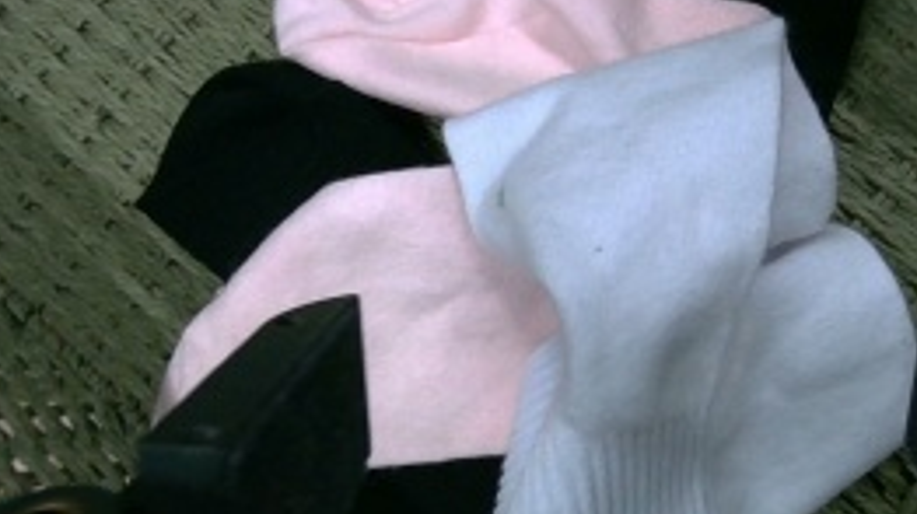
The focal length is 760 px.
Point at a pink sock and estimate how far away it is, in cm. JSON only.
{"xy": [421, 19], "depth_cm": 22.0}
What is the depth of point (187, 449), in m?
0.064
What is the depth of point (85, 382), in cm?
22.7
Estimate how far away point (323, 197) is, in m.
0.189
